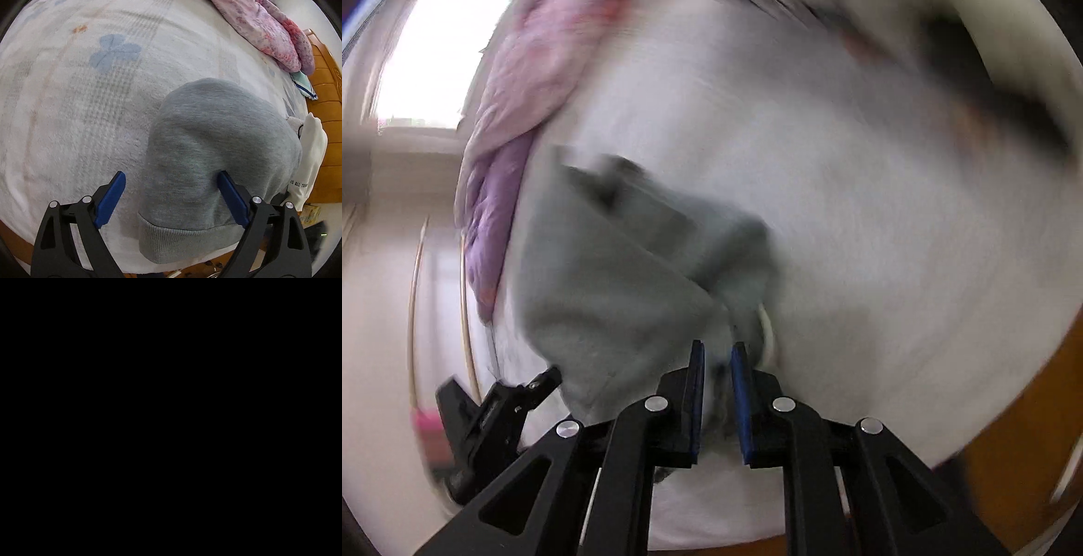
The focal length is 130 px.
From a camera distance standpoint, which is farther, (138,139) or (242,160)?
(138,139)

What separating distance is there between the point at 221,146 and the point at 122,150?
0.114 meters

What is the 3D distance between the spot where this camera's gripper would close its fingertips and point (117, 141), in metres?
0.076

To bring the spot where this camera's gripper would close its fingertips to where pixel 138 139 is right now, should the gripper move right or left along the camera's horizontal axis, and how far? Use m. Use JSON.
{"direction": "left", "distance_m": 0.042}

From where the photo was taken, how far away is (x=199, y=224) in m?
0.100

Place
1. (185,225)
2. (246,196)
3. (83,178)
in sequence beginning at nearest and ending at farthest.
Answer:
(246,196) < (185,225) < (83,178)

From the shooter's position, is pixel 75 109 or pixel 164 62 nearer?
pixel 75 109

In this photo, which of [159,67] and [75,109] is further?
[159,67]

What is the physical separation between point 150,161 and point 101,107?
0.100m

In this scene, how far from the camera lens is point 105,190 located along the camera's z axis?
0.258ft

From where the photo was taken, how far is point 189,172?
0.098 m

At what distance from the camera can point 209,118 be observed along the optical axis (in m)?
0.102

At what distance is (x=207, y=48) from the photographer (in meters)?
0.227

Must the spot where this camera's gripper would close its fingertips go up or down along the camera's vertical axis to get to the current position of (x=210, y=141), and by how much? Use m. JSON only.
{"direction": "up", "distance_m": 0.032}

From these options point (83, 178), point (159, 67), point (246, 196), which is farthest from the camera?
point (159, 67)

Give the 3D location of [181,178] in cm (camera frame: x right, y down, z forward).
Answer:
(0.7, 3.2, 9.8)

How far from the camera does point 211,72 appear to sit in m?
0.218

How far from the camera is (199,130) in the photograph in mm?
102

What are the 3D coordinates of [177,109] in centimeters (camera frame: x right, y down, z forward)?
(0.5, -2.3, 10.7)

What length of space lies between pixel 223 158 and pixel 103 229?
0.586ft

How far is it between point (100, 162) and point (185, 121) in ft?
0.377

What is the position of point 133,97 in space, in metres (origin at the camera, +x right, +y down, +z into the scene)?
(-0.051, -0.054, 0.164)

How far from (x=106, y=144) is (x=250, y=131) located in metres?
0.157

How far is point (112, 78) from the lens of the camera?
155mm

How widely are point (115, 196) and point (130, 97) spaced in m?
0.125

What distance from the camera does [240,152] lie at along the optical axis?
10.4cm

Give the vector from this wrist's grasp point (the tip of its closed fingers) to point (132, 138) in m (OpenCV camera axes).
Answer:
(-0.048, -0.033, 0.029)
